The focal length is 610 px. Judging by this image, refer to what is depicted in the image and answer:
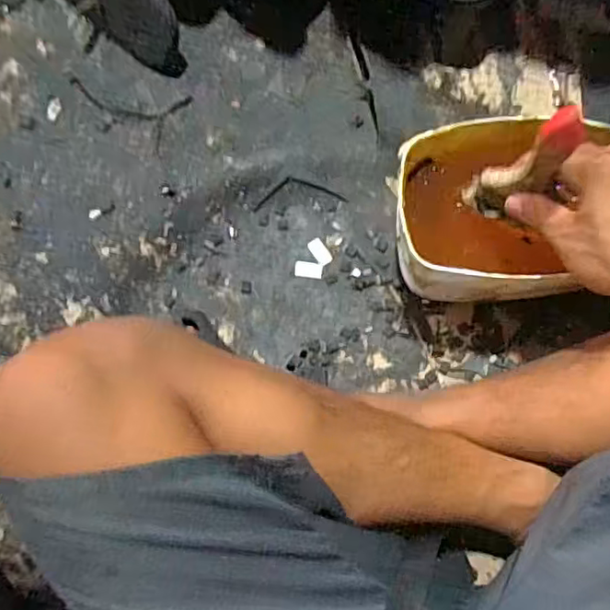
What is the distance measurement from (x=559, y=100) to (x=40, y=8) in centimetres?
48.1

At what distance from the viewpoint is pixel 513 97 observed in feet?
1.890

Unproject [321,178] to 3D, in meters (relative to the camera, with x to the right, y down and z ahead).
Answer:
(0.022, -0.112, 0.585)

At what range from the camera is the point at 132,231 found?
58.5 centimetres

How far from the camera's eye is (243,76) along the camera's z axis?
0.607 meters

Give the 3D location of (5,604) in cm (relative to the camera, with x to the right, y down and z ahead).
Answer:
(-25.6, 26.7, 55.5)

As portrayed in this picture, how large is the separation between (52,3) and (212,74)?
0.495 ft

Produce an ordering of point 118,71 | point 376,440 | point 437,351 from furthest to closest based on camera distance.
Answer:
point 118,71 → point 437,351 → point 376,440

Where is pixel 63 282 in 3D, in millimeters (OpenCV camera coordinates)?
(-203, -13, 581)

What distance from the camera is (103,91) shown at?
24.31 inches

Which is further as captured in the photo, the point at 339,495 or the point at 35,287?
the point at 35,287

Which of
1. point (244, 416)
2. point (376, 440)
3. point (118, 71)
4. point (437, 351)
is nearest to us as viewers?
point (244, 416)

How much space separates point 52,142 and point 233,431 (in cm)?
37.8

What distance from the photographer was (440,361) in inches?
21.77

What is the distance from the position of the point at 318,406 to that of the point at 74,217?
314mm

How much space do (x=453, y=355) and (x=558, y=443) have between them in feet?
0.529

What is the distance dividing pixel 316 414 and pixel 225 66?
36.5 cm

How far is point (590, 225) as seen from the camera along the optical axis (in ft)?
1.209

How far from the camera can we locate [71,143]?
61.5 cm

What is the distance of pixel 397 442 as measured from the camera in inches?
16.50

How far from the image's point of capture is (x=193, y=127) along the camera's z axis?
1.977 ft

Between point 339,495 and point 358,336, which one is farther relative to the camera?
point 358,336
